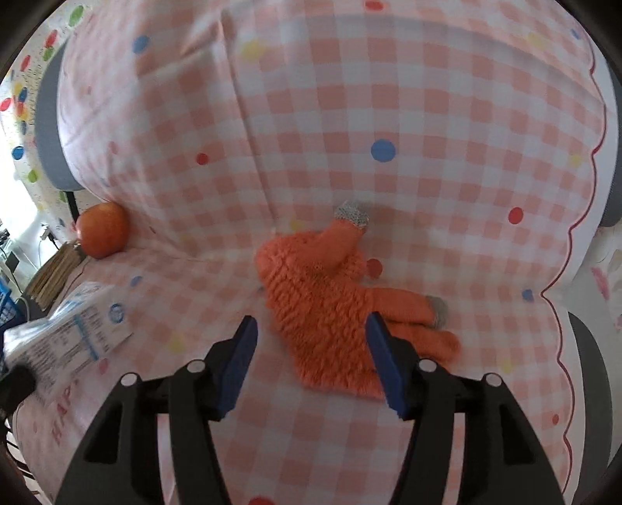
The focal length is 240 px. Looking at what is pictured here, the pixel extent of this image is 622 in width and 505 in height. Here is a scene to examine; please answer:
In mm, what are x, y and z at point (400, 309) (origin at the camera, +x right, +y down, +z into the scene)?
(56, 29, 140)

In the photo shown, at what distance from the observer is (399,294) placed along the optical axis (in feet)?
0.483

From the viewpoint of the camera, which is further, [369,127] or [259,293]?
[259,293]

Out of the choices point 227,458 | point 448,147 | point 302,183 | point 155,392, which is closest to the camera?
point 155,392

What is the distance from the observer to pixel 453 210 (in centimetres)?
14.3

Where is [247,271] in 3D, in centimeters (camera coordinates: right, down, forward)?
(-5.5, 0.8, 20.3)

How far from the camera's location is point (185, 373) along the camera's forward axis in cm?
7.1

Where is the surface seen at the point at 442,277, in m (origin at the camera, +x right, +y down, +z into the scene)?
(0.107, 0.012, 0.173)

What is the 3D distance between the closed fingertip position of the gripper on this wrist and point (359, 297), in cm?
3.4

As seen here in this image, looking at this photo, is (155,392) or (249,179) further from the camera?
(249,179)

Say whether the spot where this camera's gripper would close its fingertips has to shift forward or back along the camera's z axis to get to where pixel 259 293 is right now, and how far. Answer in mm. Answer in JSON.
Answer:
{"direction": "forward", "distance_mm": 47}

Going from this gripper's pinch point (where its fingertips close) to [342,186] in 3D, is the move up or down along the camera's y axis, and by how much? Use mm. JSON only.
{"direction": "up", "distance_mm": 87}

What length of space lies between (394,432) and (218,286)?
0.169 meters

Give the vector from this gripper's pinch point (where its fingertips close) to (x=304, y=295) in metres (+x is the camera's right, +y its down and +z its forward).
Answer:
(-0.004, -0.018, 0.003)

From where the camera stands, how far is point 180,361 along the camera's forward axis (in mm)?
133

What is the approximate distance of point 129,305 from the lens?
0.530ft

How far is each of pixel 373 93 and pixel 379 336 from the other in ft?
0.410

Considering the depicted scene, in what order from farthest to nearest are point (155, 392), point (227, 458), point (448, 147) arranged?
point (448, 147) → point (227, 458) → point (155, 392)

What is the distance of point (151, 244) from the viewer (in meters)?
0.240

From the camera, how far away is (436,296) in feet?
0.548

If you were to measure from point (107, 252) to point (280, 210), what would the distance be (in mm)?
233

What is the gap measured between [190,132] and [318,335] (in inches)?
6.23

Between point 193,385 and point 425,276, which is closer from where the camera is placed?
point 193,385

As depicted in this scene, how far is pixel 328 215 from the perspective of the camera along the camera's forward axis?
174 millimetres

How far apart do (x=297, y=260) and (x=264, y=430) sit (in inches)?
3.91

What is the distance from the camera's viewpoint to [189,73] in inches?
4.01
